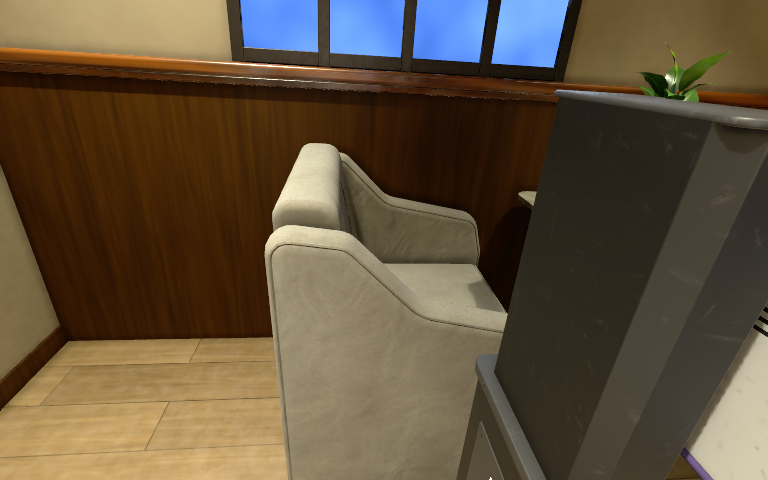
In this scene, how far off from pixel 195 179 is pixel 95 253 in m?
0.53

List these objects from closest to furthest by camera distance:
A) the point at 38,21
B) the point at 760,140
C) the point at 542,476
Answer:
the point at 760,140 → the point at 542,476 → the point at 38,21

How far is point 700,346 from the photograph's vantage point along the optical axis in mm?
253

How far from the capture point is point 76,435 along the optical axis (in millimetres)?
1274

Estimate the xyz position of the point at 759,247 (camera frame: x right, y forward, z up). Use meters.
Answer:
(0.220, 0.222, -0.004)

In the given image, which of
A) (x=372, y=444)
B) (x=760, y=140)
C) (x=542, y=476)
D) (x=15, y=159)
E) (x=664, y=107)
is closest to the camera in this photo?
(x=760, y=140)

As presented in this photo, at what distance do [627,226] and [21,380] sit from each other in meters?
2.00

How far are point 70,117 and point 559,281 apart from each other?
162.6 centimetres

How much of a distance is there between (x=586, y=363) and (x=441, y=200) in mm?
1287

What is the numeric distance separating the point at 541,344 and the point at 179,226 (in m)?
1.49

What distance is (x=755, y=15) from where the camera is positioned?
1.40 metres

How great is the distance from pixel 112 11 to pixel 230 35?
1.200 ft

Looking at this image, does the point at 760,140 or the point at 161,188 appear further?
the point at 161,188

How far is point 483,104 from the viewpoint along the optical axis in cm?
142.0

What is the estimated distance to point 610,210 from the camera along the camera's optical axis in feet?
0.93

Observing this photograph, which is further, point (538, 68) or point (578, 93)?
point (538, 68)

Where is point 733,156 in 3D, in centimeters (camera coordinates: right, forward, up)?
(18.9, 20.5, 4.5)

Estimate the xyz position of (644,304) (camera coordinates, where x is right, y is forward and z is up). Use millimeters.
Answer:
(174, 254, -43)

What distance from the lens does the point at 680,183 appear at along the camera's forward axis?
0.23 meters

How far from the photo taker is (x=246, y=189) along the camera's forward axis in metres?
1.47

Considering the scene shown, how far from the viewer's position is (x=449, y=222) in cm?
149.2

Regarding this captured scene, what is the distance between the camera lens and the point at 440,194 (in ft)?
5.10
